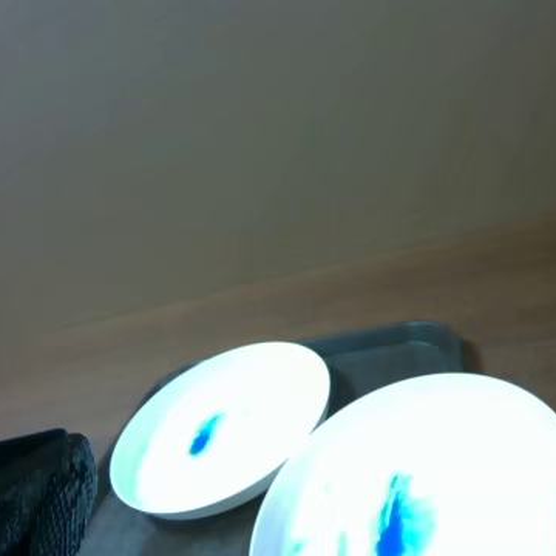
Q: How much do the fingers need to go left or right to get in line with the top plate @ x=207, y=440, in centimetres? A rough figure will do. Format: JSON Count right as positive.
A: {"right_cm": -10}
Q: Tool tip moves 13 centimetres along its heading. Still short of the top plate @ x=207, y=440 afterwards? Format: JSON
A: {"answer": true}
